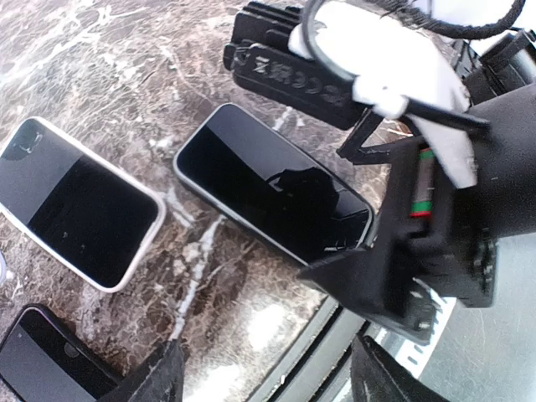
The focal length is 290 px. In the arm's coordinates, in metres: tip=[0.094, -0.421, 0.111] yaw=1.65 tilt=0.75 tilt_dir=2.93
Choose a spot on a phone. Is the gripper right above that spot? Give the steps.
Phone: at (254, 175)
Where the gripper would land: (230, 322)
Offset right in the image ≈ 0.015 m
Offset up in the image ≈ 0.104 m
Image right, in the arm's axes = (cos(yaw), sin(yaw)) = (cos(1.65), sin(1.65)) = (-0.079, 0.997)
Image up, in the arm's axes = (-sin(yaw), cos(yaw)) = (-0.997, -0.079)
Move = offset right * image right + offset up * image up = 0.015 * (-0.079, 0.997) + 0.104 * (-0.997, -0.079) = (-0.105, 0.007) m
Goal = tip + move = (0.094, -0.421) + (-0.105, 0.007) = (-0.011, -0.414) m
Length of the move = sqrt((-0.105)^2 + 0.007^2) = 0.105 m
Lined up (within 0.02 m)? 0.105 >= 0.02, so no
